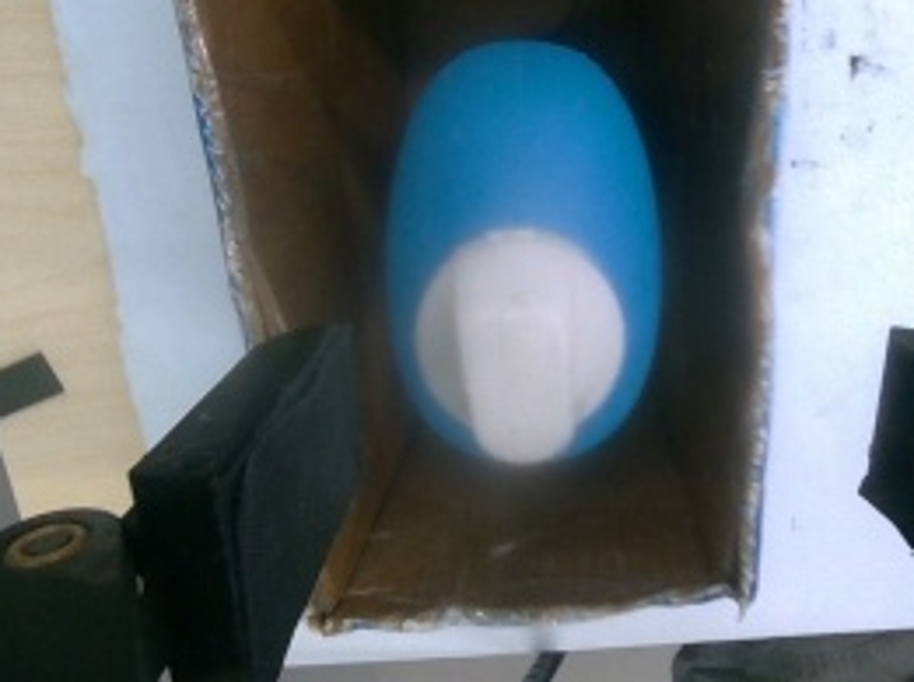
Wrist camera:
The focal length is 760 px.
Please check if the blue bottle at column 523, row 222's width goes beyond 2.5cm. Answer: Yes.
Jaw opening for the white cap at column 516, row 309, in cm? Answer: 3.2cm.
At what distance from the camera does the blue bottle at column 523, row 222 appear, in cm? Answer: 12.7cm.
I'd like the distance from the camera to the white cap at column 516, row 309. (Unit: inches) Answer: 4.4in.
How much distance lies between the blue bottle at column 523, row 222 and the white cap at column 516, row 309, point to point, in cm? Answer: 2.1cm.
